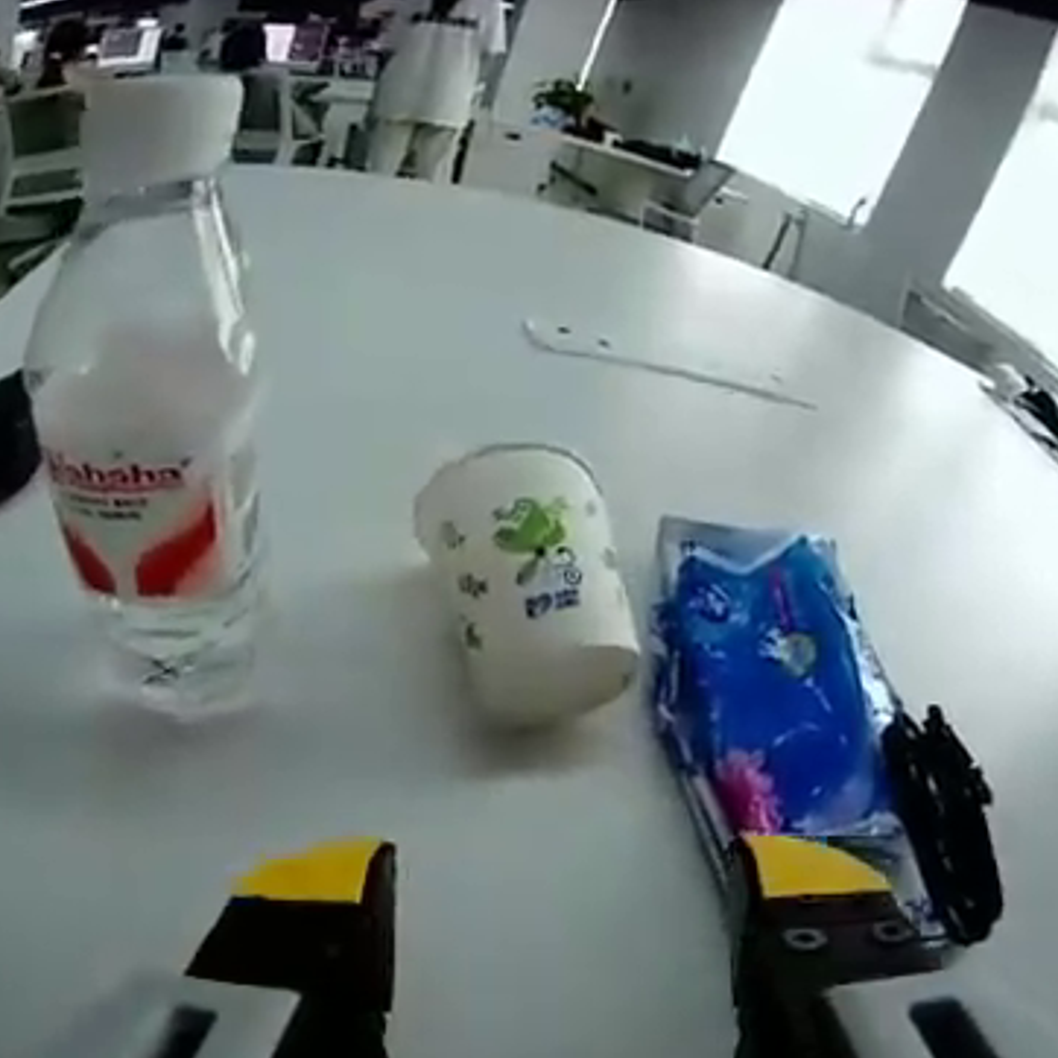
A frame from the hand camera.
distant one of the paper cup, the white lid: paper cup
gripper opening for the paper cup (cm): 5.6
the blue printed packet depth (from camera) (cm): 22.5
